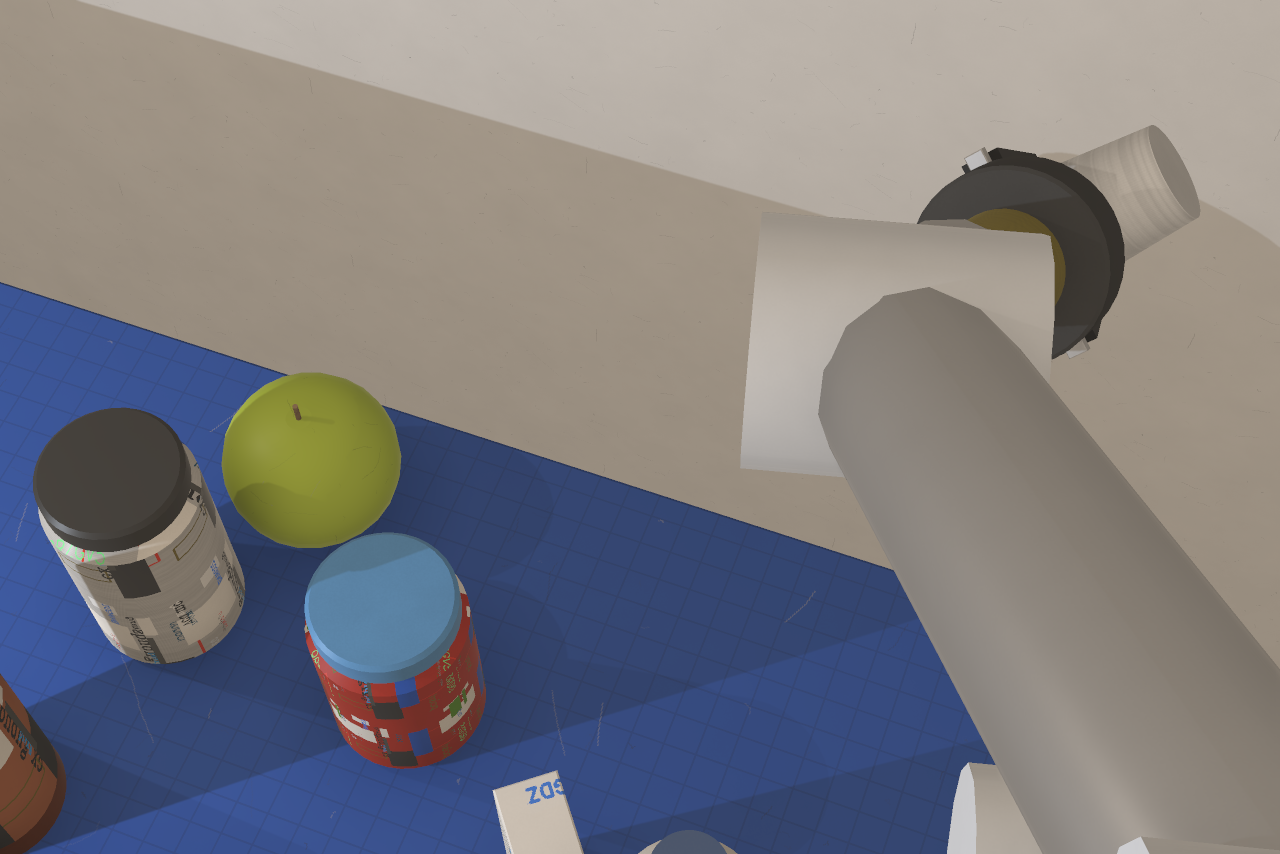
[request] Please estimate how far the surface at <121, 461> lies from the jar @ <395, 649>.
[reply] Approximately 143 mm.
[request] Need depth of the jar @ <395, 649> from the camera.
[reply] Approximately 787 mm.
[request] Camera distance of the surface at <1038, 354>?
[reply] Approximately 621 mm.
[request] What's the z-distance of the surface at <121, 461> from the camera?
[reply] Approximately 813 mm.
